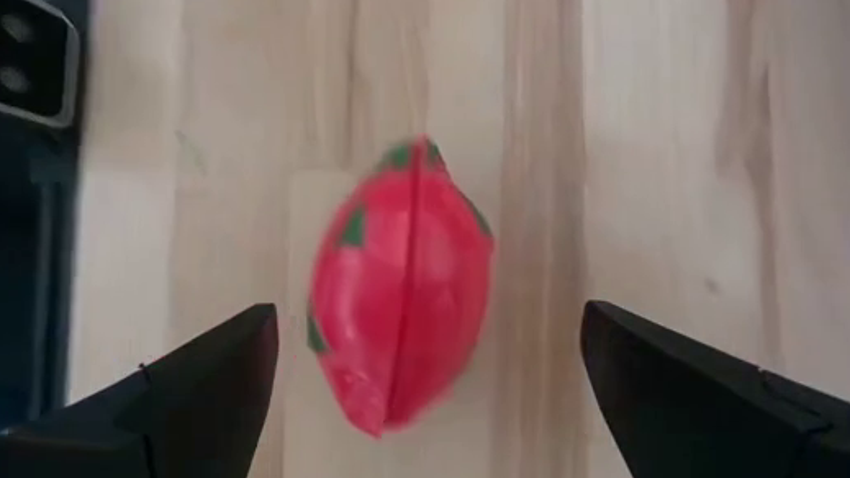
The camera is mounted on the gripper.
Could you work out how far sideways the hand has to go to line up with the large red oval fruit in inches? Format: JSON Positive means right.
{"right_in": -0.2}

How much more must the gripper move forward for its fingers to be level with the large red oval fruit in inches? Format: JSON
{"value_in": 0.4}

